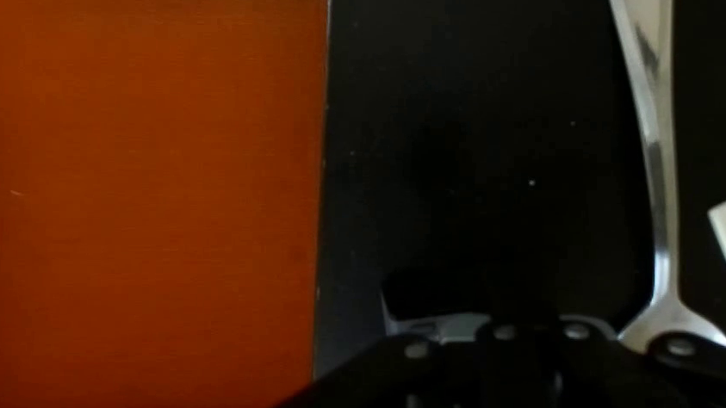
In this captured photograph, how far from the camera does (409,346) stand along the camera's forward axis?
4.66 inches

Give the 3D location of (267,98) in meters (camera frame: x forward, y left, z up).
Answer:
(0.601, 0.089, 0.099)

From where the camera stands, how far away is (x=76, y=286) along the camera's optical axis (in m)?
0.632

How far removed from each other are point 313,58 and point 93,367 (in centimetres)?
37.7

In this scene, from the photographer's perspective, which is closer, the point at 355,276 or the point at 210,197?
the point at 355,276

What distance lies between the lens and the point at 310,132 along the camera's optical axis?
0.602 meters

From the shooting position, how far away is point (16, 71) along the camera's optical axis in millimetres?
609

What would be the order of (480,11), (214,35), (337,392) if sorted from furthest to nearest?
(214,35) → (480,11) → (337,392)

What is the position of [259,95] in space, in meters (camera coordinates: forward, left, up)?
(0.601, 0.096, 0.101)

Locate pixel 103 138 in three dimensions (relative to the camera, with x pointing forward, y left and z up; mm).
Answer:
(613, 244, 62)

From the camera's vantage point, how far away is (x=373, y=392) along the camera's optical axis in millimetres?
106

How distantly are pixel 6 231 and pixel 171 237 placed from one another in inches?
6.28

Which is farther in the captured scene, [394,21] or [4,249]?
[4,249]

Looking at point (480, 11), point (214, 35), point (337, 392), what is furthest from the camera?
point (214, 35)

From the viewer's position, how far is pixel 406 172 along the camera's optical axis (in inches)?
7.43

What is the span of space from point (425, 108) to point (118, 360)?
555 mm

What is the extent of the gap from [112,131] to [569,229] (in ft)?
1.719

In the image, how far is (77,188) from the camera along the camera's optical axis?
620mm

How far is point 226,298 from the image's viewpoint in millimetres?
626

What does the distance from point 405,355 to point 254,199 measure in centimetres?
51.0

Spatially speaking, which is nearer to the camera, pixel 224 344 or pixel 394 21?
pixel 394 21

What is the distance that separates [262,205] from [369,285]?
433mm

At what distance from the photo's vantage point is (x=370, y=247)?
191 mm
